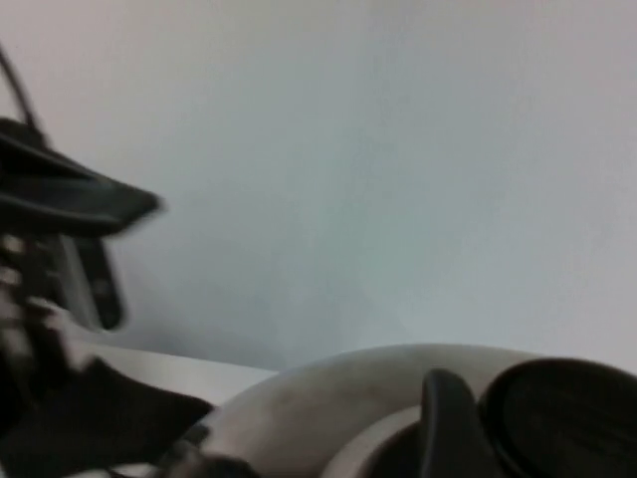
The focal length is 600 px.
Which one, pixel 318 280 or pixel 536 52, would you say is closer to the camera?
pixel 536 52

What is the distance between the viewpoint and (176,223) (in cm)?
84.1

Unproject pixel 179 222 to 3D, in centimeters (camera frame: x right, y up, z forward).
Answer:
(-19.0, 4.1, 84.0)

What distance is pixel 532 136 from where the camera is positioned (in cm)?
63.6

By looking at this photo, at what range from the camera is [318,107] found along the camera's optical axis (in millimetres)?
747

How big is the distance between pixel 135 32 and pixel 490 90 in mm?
435

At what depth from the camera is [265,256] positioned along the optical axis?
0.839 m

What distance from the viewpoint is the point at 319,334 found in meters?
0.848

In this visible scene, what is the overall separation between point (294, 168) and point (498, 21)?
0.297 m

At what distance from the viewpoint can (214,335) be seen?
0.907m

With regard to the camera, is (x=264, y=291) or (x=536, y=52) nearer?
(x=536, y=52)

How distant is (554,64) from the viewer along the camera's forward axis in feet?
1.991

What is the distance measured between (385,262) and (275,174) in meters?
0.186

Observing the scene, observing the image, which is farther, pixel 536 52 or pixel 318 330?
pixel 318 330

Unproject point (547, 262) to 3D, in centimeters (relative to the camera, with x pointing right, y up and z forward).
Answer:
(25.1, -1.1, 66.0)

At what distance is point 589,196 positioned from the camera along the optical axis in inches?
24.62

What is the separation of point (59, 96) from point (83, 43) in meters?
0.073
